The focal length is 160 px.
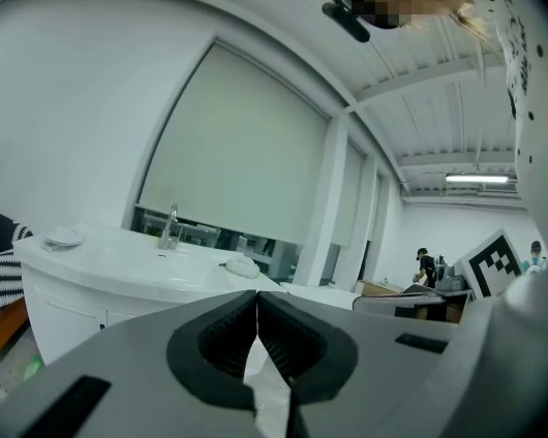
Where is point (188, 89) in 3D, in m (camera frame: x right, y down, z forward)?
(-0.599, -0.962, 0.830)

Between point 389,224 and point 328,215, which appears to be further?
point 389,224

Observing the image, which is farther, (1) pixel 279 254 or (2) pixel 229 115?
(1) pixel 279 254

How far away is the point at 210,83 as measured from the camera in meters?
0.911

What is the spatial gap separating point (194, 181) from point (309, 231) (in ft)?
3.958

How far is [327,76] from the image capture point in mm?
1257

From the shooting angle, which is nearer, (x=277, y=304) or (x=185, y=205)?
(x=277, y=304)

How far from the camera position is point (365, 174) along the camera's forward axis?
2323mm

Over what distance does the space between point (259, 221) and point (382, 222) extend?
8.551 ft

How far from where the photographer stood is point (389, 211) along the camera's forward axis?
276.4cm

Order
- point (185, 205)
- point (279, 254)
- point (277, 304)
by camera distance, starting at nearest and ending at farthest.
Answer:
point (277, 304) < point (185, 205) < point (279, 254)

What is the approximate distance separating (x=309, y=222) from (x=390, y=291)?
126.2cm

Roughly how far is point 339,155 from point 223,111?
1306 mm

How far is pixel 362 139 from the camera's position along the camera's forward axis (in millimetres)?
2029

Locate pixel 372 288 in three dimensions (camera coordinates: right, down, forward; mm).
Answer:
(1221, 849, 1697)

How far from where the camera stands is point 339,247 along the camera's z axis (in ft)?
7.893

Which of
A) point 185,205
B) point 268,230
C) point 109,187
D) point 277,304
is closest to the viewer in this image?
point 277,304

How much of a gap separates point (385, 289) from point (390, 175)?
227.9 cm

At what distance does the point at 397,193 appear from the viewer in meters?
3.096

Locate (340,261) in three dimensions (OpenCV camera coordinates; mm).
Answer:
(1037, 662, 2321)

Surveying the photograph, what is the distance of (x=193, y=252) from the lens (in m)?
0.814

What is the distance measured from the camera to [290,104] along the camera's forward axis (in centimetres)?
137.1

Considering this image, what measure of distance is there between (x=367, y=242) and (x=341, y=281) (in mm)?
1091
